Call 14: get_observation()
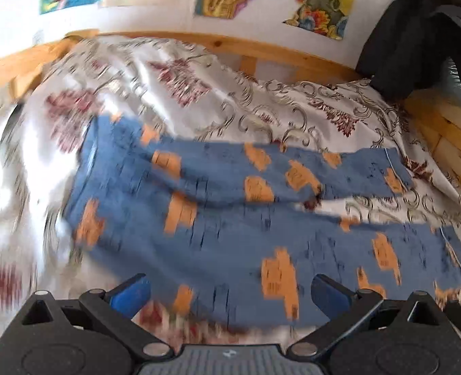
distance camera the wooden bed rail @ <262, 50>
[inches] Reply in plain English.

The wooden bed rail @ <262, 50> appears at a camera distance of 29.2 inches.

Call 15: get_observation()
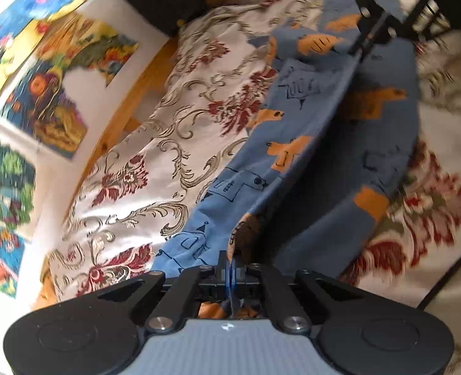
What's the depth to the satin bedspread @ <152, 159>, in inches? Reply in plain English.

From where the picture was taken, the satin bedspread @ <152, 159> is about 18.2 inches away.

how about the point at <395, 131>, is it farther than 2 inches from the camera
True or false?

true

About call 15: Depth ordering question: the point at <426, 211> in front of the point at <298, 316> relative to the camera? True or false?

false

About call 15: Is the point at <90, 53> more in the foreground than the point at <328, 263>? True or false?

false

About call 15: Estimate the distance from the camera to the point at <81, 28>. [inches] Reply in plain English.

The camera's distance to the point at <81, 28> comes out to 24.4 inches.

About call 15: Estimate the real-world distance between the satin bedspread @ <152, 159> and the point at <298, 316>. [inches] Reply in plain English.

distance from the satin bedspread @ <152, 159> to the point at <298, 316> is roughly 17.9 inches

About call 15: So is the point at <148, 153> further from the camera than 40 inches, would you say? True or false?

false

